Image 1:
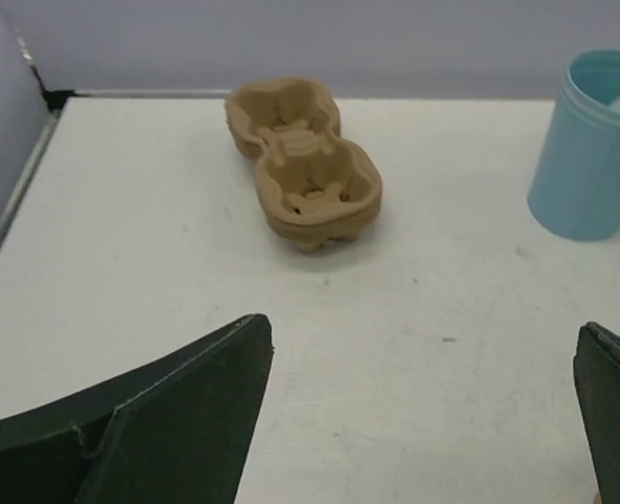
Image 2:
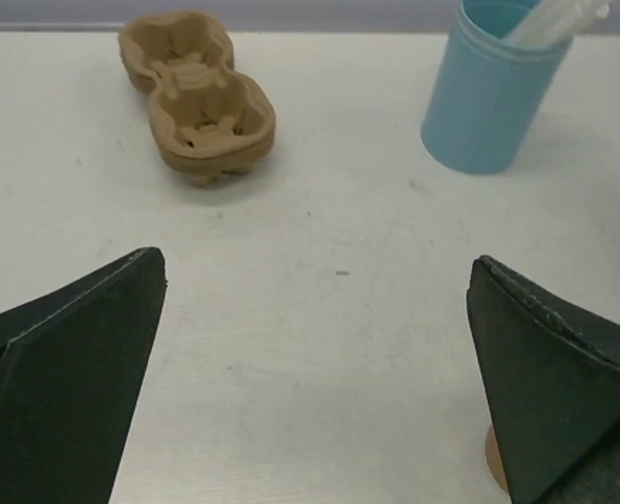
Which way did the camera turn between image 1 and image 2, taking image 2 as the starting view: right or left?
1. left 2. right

1.

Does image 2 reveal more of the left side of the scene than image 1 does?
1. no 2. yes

1.

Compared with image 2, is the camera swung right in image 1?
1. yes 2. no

2.

